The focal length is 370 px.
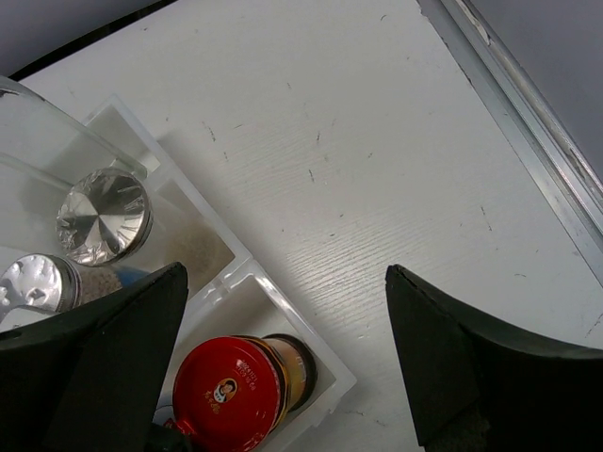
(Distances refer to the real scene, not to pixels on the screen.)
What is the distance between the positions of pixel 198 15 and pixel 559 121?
455 millimetres

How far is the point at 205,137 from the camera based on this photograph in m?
0.434

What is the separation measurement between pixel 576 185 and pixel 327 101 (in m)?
0.260

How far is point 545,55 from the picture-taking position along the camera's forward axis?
36.7 cm

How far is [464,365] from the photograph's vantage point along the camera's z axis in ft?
0.264

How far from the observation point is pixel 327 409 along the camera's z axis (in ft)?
0.837

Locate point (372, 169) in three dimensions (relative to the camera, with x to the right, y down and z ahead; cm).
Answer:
(7.2, -6.3, 37.6)

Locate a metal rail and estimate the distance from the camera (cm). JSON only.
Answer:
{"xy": [528, 131], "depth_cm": 36.9}

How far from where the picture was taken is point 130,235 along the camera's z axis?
23.7cm

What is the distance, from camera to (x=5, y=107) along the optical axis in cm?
23.9

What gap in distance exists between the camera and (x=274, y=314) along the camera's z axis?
0.357 m

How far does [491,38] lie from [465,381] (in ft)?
1.520

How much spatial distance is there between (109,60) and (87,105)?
0.072m

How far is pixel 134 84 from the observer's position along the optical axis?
0.481m

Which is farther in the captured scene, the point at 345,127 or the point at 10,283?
the point at 345,127

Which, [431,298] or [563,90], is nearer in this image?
[431,298]

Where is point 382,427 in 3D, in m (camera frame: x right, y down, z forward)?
(0.069, 0.166, 0.311)

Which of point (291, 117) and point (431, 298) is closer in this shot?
point (431, 298)
